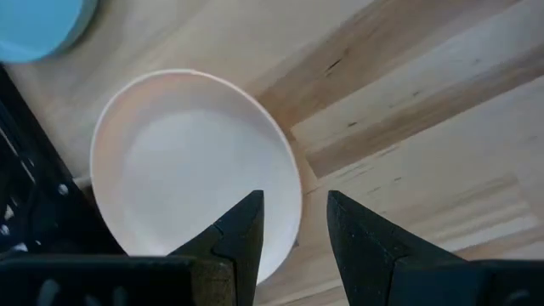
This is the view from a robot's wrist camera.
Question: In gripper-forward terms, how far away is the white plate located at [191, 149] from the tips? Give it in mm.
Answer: About 123mm, forward only.

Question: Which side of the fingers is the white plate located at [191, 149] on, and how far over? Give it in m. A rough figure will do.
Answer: 0.08m left or so.

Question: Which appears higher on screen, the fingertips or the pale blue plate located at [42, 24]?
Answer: The pale blue plate located at [42, 24] is higher in the 2D image.

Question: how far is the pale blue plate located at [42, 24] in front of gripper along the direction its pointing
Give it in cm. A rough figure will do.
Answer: 16cm along the approach axis.

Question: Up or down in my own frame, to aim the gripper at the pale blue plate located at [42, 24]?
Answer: Move the gripper up.

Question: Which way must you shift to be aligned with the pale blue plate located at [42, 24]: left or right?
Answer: Left, as far as I can tell.

